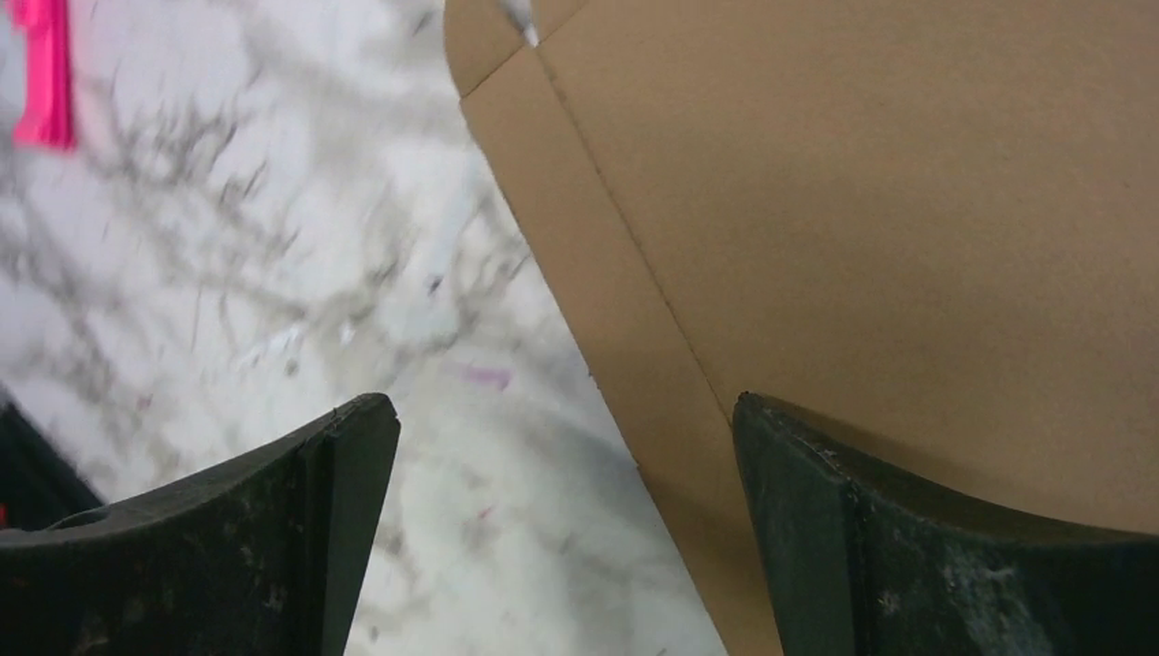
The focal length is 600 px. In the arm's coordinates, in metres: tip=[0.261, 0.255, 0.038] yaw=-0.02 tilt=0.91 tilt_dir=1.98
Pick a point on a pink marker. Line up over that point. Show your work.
Pink marker: at (45, 62)
Going straight down, the gripper lands at: (605, 392)
Offset right in the image ≈ -0.297 m
Offset up in the image ≈ 0.143 m
Image right, in the arm's axes = (cos(yaw), sin(yaw)) = (cos(-0.02), sin(-0.02)) = (1.000, -0.020)
Image up, in the arm's axes = (-sin(yaw), cos(yaw)) = (0.020, 1.000)
Move = offset right · image right + offset up · image up = -0.297 · (1.000, -0.020) + 0.143 · (0.020, 1.000) = (-0.294, 0.149) m
Target = tip + move = (0.261, 0.255) + (-0.294, 0.149) = (-0.033, 0.404) m
Distance to move = √((-0.294)² + 0.149²) = 0.330 m
Already lined up (within 0.02 m)? 0.330 ≥ 0.02, so no
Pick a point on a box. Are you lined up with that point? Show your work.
Box: at (831, 187)
Going straight down, the gripper lands at: (605, 392)
Offset right in the image ≈ 0.060 m
Offset up in the image ≈ 0.052 m
Image right, in the arm's axes = (cos(yaw), sin(yaw)) = (cos(-0.02), sin(-0.02)) = (1.000, -0.020)
Image up, in the arm's axes = (-sin(yaw), cos(yaw)) = (0.020, 1.000)
Move = offset right · image right + offset up · image up = 0.060 · (1.000, -0.020) + 0.052 · (0.020, 1.000) = (0.061, 0.051) m
Target = tip + move = (0.261, 0.255) + (0.061, 0.051) = (0.322, 0.306) m
Distance to move = √(0.061² + 0.051²) = 0.080 m
Lined up (within 0.02 m)? 0.080 ≥ 0.02, so no
